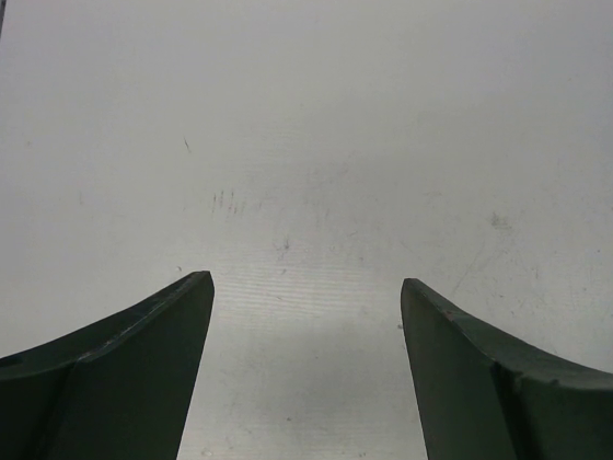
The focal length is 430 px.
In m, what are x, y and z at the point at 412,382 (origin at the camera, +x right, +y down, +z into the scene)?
(0.089, 0.129, 0.359)

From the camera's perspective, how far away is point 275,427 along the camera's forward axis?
354mm

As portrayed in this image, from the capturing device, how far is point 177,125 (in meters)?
0.411

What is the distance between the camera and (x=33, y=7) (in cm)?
44.0

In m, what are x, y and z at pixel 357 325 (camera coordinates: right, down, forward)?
(0.044, 0.083, 0.370)

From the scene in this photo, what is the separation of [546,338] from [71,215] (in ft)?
1.432

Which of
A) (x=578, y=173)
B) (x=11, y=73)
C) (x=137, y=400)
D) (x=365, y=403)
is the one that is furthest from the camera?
(x=11, y=73)

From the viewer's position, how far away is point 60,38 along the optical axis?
43.2 centimetres

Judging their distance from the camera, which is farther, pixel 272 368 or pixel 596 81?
pixel 596 81

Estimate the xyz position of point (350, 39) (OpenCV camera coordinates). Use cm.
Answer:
(4.4, -18.8, 42.6)

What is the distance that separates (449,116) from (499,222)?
0.111m

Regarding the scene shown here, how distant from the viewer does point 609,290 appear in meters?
0.371

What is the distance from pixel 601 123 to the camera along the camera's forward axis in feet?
1.323

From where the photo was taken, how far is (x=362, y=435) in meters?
0.351

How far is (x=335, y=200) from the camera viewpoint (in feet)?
1.288

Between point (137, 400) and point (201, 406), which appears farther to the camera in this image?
point (201, 406)

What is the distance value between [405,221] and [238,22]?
259 mm

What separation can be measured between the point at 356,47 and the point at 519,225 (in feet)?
0.757

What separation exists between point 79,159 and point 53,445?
0.395m

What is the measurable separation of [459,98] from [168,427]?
0.395 meters

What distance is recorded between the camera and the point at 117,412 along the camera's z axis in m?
0.084

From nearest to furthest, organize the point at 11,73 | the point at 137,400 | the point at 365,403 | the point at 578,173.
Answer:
the point at 137,400 < the point at 365,403 < the point at 578,173 < the point at 11,73

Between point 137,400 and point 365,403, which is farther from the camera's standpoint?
point 365,403
